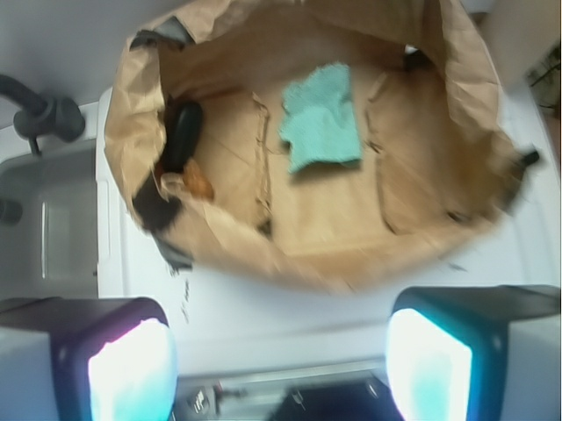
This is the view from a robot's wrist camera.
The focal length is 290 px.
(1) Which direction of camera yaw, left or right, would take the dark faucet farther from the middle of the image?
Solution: right
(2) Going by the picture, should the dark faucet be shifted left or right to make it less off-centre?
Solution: right
